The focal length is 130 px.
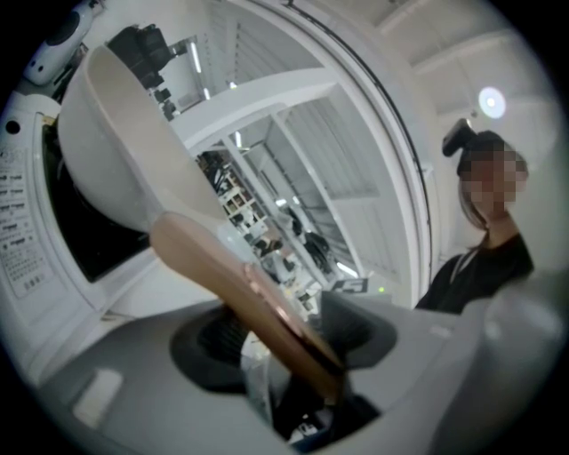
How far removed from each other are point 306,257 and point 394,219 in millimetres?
1346

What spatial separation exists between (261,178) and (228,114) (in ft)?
16.55

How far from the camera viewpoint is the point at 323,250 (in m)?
1.19

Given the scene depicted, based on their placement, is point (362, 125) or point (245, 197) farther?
point (245, 197)

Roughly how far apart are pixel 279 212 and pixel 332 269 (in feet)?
2.67

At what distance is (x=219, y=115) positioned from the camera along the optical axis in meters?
0.66

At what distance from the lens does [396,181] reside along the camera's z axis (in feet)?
3.94

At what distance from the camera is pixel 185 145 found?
66.1 cm

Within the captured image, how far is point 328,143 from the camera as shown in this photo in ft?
6.19

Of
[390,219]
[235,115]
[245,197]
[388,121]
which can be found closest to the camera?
[235,115]

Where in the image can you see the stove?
(20, 249)

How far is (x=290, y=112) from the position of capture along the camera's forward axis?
6.478 ft

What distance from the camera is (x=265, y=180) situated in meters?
5.50

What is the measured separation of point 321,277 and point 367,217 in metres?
1.69

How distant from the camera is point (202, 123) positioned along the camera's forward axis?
63.7 centimetres

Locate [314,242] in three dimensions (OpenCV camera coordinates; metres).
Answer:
(0.269, 0.136, 1.228)

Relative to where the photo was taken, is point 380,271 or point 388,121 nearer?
point 388,121

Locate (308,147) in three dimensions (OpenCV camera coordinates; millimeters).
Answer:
(435, -1543, 2340)
